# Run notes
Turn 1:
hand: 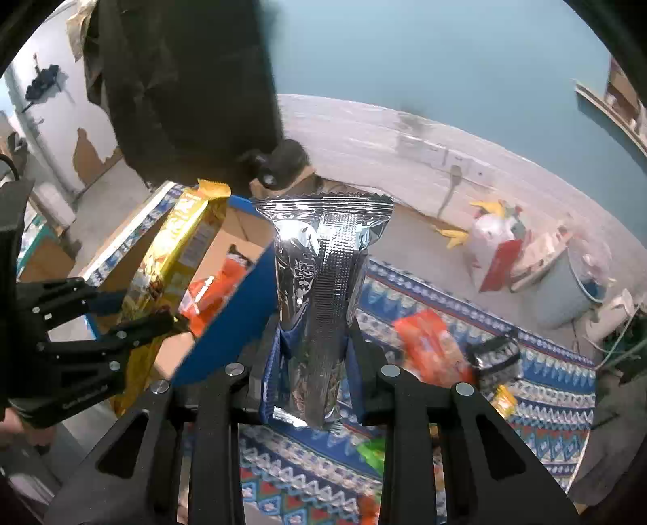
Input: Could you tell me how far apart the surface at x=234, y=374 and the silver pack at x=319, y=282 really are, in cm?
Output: Estimated: 4.5 centimetres.
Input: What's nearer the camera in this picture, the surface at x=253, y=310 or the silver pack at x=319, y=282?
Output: That would be the silver pack at x=319, y=282.
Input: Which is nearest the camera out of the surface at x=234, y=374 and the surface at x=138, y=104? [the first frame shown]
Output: Should be the surface at x=234, y=374.
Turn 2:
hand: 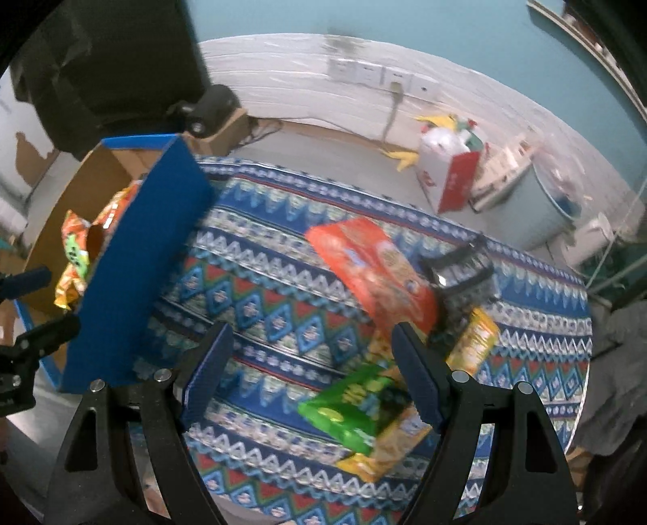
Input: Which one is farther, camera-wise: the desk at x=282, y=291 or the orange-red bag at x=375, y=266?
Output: Looks like the desk.
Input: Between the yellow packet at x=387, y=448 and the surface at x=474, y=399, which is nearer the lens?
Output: The surface at x=474, y=399.
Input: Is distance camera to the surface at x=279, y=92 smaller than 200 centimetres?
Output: Yes.
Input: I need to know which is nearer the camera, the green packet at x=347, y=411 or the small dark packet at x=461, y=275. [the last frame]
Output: The green packet is nearer.
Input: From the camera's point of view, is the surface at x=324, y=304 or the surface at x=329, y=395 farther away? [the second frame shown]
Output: The surface at x=324, y=304 sits farther back.
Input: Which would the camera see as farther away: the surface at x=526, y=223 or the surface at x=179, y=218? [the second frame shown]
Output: The more distant is the surface at x=526, y=223.
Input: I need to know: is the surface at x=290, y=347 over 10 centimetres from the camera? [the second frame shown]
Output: Yes.
